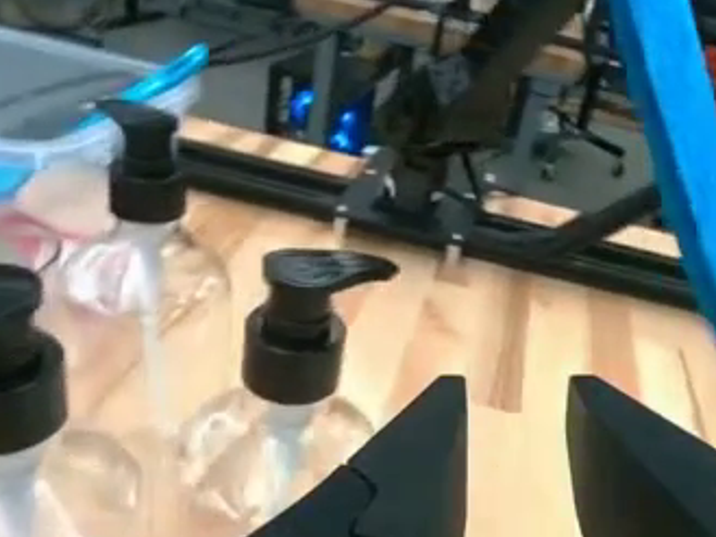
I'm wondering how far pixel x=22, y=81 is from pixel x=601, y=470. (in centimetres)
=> 55.1cm
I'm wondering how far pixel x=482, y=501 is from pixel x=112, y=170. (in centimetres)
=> 25.3cm
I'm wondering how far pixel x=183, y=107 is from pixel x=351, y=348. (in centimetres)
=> 19.3cm
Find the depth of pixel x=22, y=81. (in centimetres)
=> 54.0cm
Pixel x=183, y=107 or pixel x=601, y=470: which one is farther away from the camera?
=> pixel x=183, y=107
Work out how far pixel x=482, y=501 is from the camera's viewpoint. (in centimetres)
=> 38.5cm
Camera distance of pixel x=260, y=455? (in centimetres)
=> 22.7cm
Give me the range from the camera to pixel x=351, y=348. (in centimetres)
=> 50.1cm
